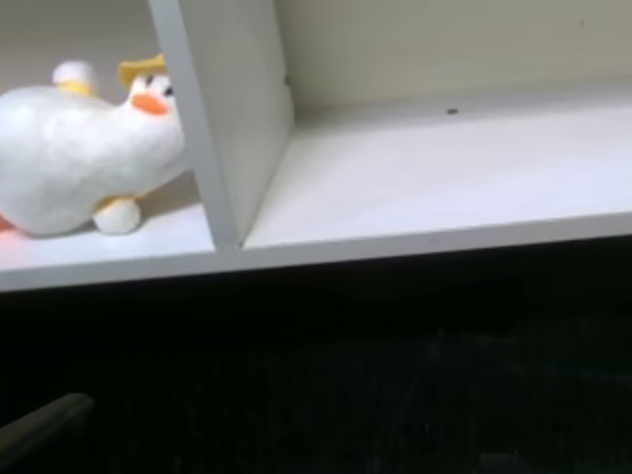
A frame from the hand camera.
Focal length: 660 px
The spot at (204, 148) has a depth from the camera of 300 millimeters.
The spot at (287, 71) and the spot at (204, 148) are 178 millimeters apart.
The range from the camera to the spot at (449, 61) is 447 millimeters.
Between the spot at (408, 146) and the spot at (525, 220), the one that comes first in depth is the spot at (525, 220).
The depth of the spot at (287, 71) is 458 millimeters.
